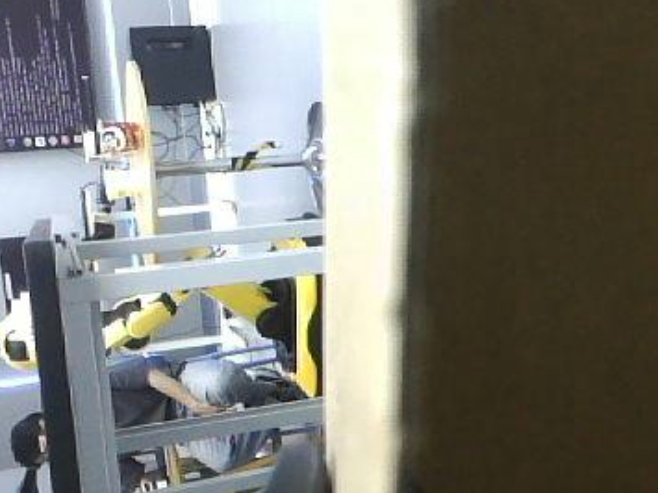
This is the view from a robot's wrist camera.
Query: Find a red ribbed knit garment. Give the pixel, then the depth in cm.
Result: not in view
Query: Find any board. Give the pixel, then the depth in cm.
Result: (634,241), 9 cm
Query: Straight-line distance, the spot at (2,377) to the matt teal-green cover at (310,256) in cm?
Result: not in this picture
